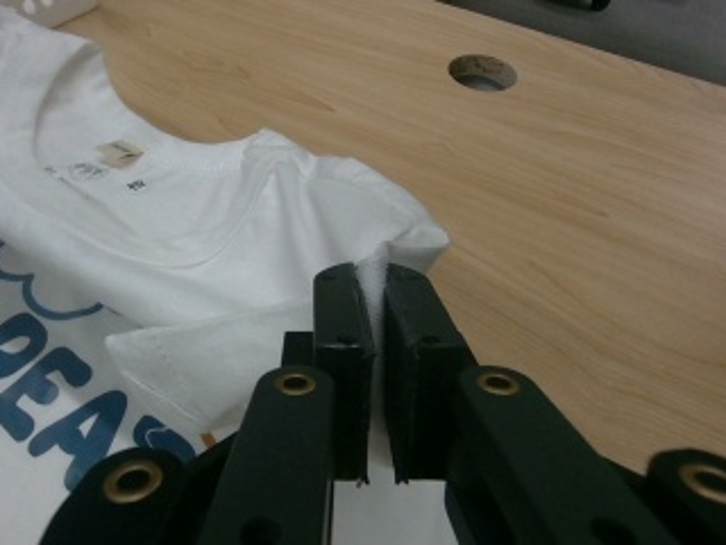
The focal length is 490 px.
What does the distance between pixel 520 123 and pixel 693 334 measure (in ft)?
0.54

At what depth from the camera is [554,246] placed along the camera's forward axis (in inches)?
10.46

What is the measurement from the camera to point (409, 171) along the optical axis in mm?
294

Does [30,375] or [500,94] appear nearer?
[30,375]

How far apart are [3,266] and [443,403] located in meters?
0.24

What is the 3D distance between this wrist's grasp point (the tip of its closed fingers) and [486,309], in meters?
0.14

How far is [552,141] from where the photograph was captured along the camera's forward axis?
0.32 metres

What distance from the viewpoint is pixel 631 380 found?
221mm

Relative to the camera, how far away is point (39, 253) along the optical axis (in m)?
0.14

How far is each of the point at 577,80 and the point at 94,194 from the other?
33.8 cm

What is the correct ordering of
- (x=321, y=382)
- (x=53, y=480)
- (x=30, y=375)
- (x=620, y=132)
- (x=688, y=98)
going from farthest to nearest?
(x=688, y=98), (x=620, y=132), (x=30, y=375), (x=53, y=480), (x=321, y=382)

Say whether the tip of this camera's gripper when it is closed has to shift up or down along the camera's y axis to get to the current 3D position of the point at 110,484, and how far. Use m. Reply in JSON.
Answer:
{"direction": "down", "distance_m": 0.017}

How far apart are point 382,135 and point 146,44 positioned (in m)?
0.20

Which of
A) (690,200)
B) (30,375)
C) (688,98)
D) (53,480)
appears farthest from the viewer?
(688,98)

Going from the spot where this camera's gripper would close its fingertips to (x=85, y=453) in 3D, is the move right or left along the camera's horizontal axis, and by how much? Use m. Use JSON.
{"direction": "left", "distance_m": 0.107}

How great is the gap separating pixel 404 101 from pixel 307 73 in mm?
73

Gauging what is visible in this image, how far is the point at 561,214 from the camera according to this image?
11.06 inches

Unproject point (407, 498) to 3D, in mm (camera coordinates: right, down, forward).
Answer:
(16, 83, 182)

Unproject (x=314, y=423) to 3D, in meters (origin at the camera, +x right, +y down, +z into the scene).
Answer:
(-0.006, 0.019, 0.061)

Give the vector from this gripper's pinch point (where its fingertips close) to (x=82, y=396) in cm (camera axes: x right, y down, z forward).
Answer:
(-11.5, 4.5, 8.1)

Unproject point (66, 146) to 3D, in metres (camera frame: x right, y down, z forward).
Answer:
(-0.112, -0.048, 0.177)

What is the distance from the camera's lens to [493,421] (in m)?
0.06

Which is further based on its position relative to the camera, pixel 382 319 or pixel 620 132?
pixel 620 132

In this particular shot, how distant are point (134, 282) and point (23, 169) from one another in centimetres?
7.3

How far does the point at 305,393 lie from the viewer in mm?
67

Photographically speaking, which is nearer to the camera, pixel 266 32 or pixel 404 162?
pixel 404 162

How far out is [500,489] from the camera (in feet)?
0.19
